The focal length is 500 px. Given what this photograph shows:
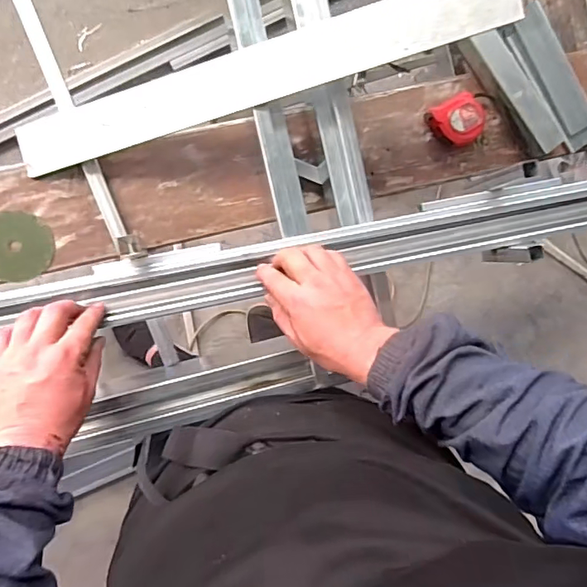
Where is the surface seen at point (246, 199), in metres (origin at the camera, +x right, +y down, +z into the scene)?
(-0.067, -0.134, 0.699)

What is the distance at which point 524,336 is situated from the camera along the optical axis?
4.892 feet

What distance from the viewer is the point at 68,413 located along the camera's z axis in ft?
1.514

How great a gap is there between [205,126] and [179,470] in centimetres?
45.4

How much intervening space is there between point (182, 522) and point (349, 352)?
0.212m

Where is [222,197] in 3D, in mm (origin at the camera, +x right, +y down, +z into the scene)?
(-99, -134, 690)

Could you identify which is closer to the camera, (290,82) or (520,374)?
(520,374)

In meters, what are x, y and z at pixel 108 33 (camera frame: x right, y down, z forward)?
(-0.479, -0.672, 1.256)

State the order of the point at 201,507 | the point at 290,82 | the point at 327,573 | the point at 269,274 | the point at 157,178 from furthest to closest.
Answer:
the point at 157,178 → the point at 290,82 → the point at 269,274 → the point at 201,507 → the point at 327,573

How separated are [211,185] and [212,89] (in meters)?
0.132

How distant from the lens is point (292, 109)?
0.689 metres

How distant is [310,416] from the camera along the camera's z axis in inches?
19.84

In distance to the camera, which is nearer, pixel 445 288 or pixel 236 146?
pixel 236 146

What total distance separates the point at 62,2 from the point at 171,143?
2.851 feet

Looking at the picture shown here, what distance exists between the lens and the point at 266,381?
657 millimetres

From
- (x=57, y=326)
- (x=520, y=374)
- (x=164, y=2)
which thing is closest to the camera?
(x=520, y=374)

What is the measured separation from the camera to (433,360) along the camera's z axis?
0.446m

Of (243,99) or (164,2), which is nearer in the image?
(243,99)

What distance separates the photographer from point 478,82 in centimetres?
72.9

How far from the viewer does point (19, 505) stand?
1.297ft

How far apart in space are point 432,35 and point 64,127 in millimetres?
469

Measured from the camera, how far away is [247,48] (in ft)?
1.913

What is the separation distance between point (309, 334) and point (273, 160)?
235 millimetres
